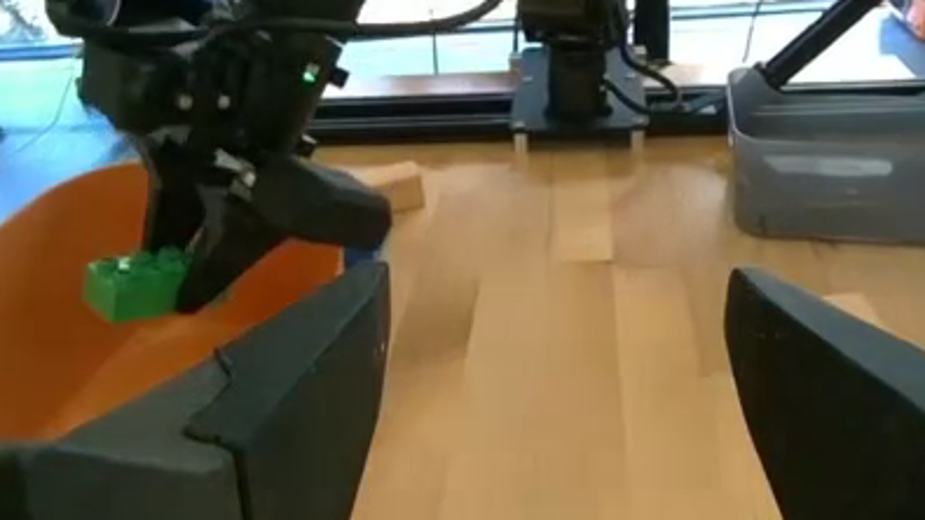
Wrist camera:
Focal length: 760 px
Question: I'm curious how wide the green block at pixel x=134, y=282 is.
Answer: 1.2 inches

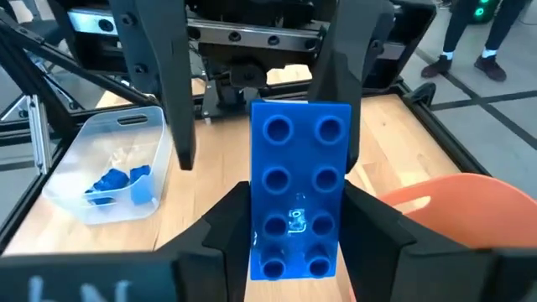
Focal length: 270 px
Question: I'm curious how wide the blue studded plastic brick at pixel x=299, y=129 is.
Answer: 1.2 inches

